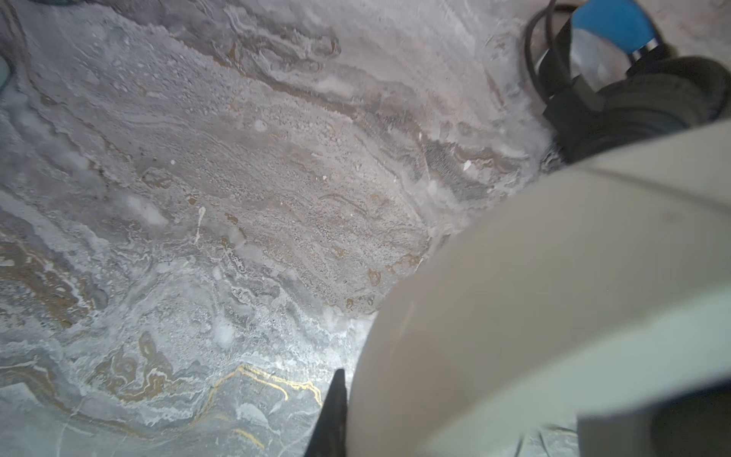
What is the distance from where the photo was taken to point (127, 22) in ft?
0.685

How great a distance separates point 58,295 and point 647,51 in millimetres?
645

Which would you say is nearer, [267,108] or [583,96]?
[267,108]

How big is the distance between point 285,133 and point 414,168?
0.131 m

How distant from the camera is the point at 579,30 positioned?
335 mm

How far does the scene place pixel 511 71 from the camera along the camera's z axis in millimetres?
304

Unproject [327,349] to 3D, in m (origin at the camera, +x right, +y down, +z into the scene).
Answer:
(-0.028, 0.099, 0.239)

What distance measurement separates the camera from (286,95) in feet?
0.781

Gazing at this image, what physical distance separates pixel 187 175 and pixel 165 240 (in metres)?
0.054

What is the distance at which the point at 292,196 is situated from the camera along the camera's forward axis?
0.236 metres

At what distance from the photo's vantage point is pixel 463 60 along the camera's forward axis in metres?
0.288

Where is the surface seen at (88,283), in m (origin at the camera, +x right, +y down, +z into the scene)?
(-0.206, 0.034, 0.196)

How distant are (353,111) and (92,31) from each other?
8.44 inches

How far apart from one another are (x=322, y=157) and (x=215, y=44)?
0.418 ft

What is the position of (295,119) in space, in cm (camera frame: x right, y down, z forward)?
(-5.8, -10.1, 23.9)

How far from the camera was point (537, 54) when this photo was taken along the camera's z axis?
31.4 cm

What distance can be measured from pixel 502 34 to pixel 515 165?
147 mm

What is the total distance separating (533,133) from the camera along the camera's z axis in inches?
12.17

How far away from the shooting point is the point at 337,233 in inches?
9.64

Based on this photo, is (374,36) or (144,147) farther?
(374,36)
